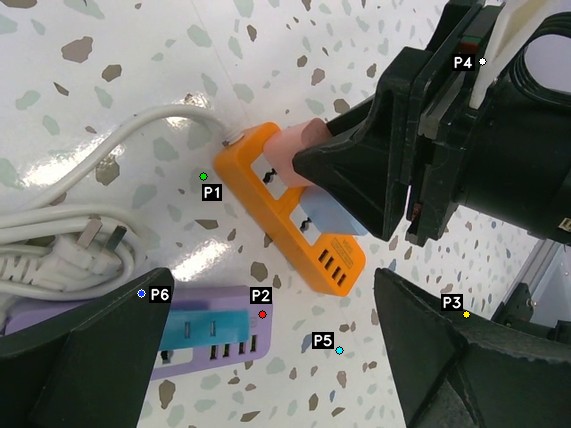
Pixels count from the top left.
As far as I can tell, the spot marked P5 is 34.7 centimetres from the camera.
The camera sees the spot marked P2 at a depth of 25.6 centimetres.
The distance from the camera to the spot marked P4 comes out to 11.8 centimetres.
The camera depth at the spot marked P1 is 25.8 centimetres.
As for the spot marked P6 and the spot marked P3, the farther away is the spot marked P6.
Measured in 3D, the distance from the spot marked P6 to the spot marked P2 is 15.0 centimetres.
